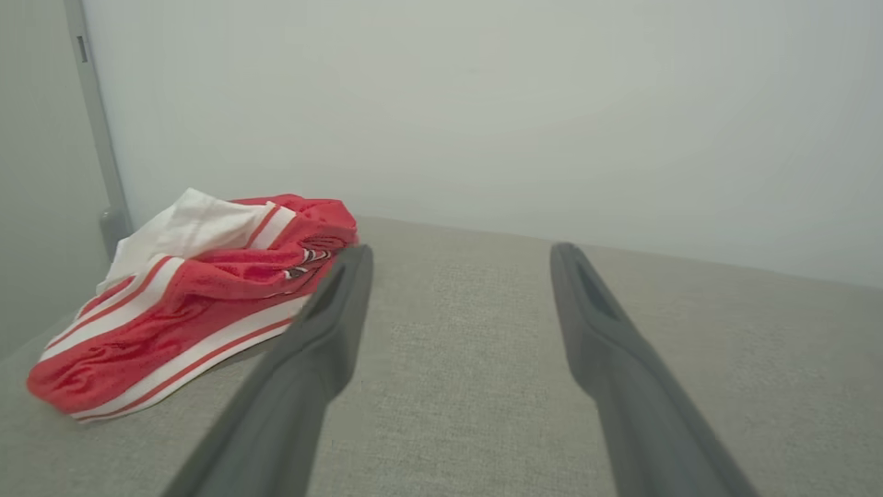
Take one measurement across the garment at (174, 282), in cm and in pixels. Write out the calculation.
Actual span: about 10.3 cm
Edges: (135, 232), (231, 355)
Span in the image = sqrt((231 - 135)^2 + (355 - 232)^2) = 156 px
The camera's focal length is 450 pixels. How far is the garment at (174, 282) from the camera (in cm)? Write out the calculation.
Depth = focal length * actual span / span in the image = 450 * 10.3 / 156 = 29.7 cm
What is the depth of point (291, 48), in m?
0.62
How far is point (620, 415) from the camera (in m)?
0.07
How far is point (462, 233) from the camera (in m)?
0.50
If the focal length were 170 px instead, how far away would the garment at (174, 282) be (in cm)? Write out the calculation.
Depth = focal length * actual span / span in the image = 170 * 10.3 / 156 = 11.2 cm
